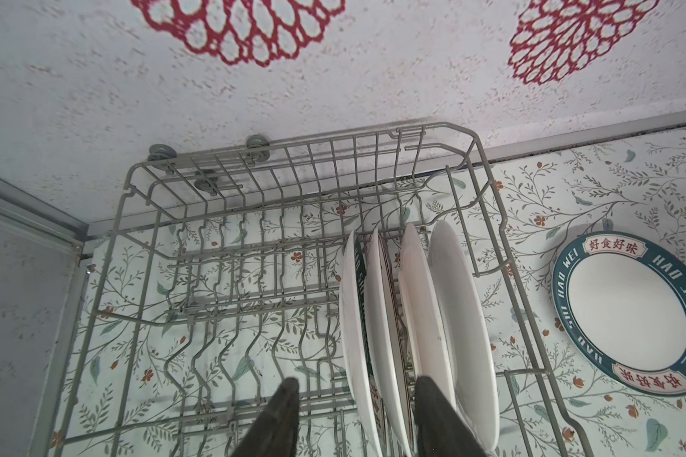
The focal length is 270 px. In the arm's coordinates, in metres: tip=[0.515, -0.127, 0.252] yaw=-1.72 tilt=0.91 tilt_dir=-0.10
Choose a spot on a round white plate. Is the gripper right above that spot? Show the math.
Round white plate: pixel (378, 336)
Spot straight below the gripper: (366, 385)
Gap right in the picture ≈ 0.008 m
Gap up in the picture ≈ 0.027 m
Picture right, in the arm's axes = (cos(yaw), sin(yaw)) = (cos(-1.72), sin(-1.72)) = (-0.149, -0.989)
Picture up, in the arm's axes = (-sin(yaw), cos(yaw)) = (0.989, -0.149)
Move = gap right × picture right + gap up × picture up = 0.008 × (-0.149, -0.989) + 0.027 × (0.989, -0.149) = (0.026, -0.012) m
Goal = tip + move = (0.515, -0.127) + (0.026, -0.012) = (0.541, -0.139) m
Distance to move = √(0.026² + (-0.012)²) = 0.029 m
Lined up (within 0.02 m)? 0.029 ≥ 0.02, so no
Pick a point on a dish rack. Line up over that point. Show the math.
Dish rack: pixel (226, 283)
Spot straight below the gripper: (366, 385)
Gap right in the picture ≈ -0.194 m
Gap up in the picture ≈ 0.113 m
Picture right, in the arm's axes = (cos(yaw), sin(yaw)) = (cos(-1.72), sin(-1.72)) = (-0.149, -0.989)
Picture up, in the arm's axes = (-sin(yaw), cos(yaw)) = (0.989, -0.149)
Move = gap right × picture right + gap up × picture up = -0.194 × (-0.149, -0.989) + 0.113 × (0.989, -0.149) = (0.141, 0.175) m
Goal = tip + move = (0.515, -0.127) + (0.141, 0.175) = (0.656, 0.048) m
Distance to move = √(0.141² + 0.175²) = 0.225 m
Lined up to begin with (within 0.02 m)? 0.225 ≥ 0.02, so no
